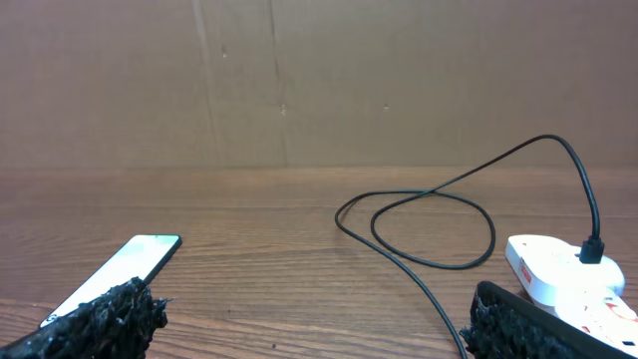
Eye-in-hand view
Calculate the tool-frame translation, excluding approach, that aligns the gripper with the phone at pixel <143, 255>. 22.4 cm to the left, 19.1 cm down.
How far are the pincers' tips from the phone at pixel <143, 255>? Roughly 39.3 cm.
